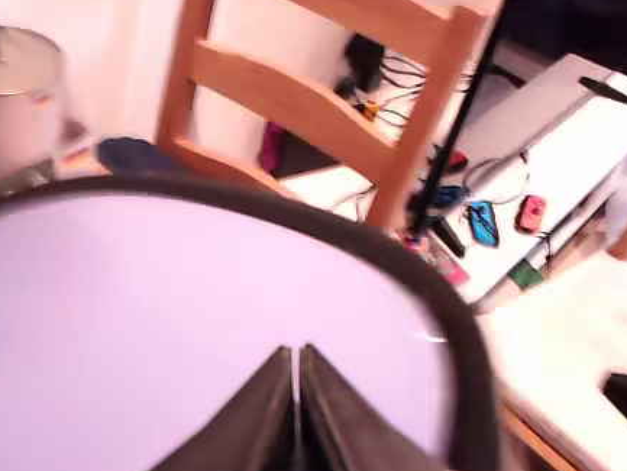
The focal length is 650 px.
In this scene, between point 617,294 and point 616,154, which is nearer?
point 617,294

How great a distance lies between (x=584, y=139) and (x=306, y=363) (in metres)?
1.953

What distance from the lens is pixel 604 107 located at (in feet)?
6.834

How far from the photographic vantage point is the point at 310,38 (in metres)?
1.307

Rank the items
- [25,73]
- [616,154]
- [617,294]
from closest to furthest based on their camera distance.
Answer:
[25,73] < [617,294] < [616,154]

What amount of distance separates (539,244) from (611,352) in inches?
19.72

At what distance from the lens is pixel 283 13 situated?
1188 mm

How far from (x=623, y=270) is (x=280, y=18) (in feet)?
2.498

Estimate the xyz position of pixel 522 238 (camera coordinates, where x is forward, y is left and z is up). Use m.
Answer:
(1.482, -0.457, -0.005)

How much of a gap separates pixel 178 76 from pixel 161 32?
0.114 meters

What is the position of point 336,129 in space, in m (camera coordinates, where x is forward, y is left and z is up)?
(0.803, -0.028, 0.130)

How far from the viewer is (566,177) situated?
5.655 ft

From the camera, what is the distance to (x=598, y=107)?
2072mm

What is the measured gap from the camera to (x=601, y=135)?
1.944 metres

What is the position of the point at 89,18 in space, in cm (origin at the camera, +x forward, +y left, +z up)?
(85.0, 29.9, 29.0)

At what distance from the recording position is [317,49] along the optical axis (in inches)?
53.33

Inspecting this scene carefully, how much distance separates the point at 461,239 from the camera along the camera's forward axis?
141.9 cm

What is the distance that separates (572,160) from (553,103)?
0.287 metres

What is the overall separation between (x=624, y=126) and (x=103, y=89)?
1639mm

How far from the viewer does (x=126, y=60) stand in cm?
94.9

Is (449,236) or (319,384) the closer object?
(319,384)

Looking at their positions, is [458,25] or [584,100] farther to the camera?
[584,100]

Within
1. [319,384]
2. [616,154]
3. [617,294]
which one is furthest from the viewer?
[616,154]
